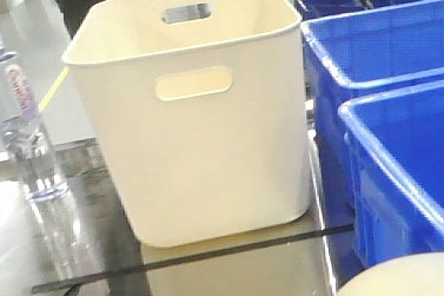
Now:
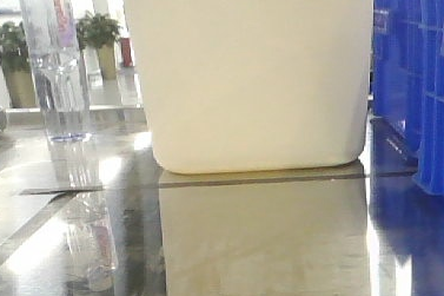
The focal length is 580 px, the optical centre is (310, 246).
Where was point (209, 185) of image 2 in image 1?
[187, 262]
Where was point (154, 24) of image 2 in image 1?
[120, 142]
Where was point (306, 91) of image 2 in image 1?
[258, 173]
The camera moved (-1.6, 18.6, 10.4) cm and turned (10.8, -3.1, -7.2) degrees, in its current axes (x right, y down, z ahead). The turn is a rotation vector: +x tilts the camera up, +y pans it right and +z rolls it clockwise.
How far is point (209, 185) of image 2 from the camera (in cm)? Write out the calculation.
Same point in image 1: (187, 262)
Lens distortion: small
With the camera's turn undone = (187, 262) rotated by (-10.8, 3.1, 7.2) degrees = (209, 358)
Shift in y = 358 - 185 = 173 px
Pixels from centre = 358 - 246 = 112 px
Depth = (focal length * move down - pixels from centre * move ahead) / shift = (580 * 18.6 - 112 * 10.4) / 173 = (10788 - 1164.8) / 173 = 9623.2 / 173 = 55.6 cm
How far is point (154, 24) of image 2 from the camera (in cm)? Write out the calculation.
Same point in image 1: (120, 142)
Lens distortion: small
With the camera's turn undone = (120, 142) rotated by (-10.8, 3.1, 7.2) degrees = (165, 233)
Shift in y = 233 - 24 = 209 px
Pixels from centre = 233 - 246 = -13 px
Depth = (focal length * move down - pixels from centre * move ahead) / shift = (580 * 18.6 - (-13) * 10.4) / 209 = (10788 - (-135.2)) / 209 = 10923.2 / 209 = 52.3 cm
